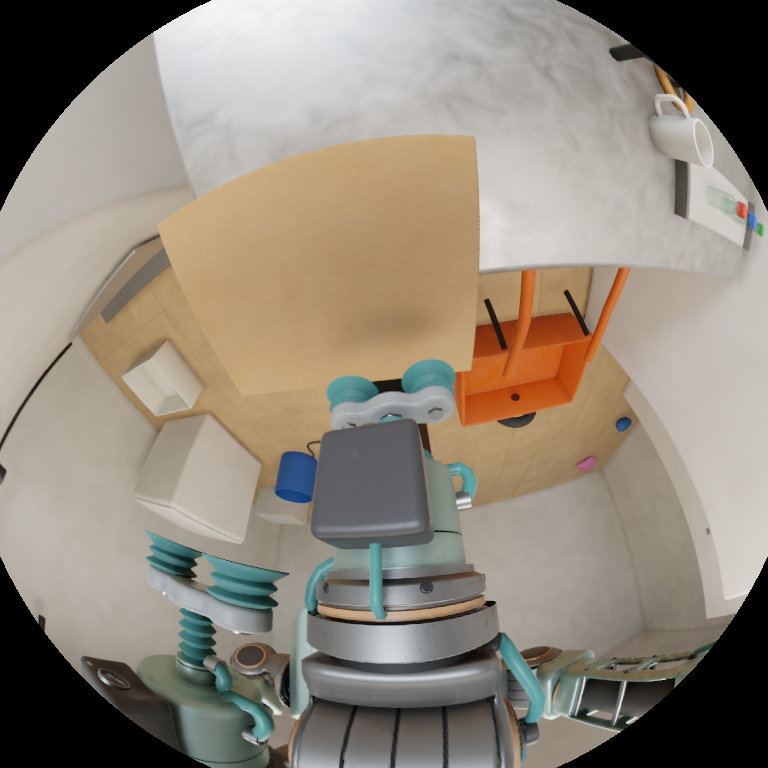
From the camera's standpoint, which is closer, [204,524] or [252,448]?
[204,524]

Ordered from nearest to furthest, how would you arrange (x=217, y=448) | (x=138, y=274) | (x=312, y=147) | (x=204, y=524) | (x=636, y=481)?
1. (x=312, y=147)
2. (x=138, y=274)
3. (x=204, y=524)
4. (x=217, y=448)
5. (x=636, y=481)

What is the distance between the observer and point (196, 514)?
1.285 meters

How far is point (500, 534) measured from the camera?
2.911m

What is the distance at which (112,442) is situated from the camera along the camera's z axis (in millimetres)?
1342

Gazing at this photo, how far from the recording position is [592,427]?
2.041m

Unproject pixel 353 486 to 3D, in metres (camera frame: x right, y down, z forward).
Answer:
(-0.008, 0.027, 0.064)

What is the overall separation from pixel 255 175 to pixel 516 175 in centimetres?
26.9

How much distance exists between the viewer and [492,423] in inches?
73.15

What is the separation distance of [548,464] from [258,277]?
10.916ft

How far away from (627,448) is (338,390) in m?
4.182

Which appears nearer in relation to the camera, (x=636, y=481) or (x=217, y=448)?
(x=217, y=448)

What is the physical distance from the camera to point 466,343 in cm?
19.0

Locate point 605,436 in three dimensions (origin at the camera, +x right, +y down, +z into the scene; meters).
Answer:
(2.711, 0.643, 2.223)

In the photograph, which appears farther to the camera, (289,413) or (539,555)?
(539,555)

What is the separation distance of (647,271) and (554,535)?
3601 mm

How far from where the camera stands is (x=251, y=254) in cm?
13.5

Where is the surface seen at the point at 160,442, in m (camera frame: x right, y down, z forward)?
(-1.986, 0.520, 1.594)

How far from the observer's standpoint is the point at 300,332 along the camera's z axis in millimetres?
180

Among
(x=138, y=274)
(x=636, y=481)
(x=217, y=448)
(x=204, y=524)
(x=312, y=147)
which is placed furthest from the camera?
(x=636, y=481)

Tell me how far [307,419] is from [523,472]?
2502mm

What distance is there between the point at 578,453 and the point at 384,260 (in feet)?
11.350

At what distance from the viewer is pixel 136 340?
1.191m
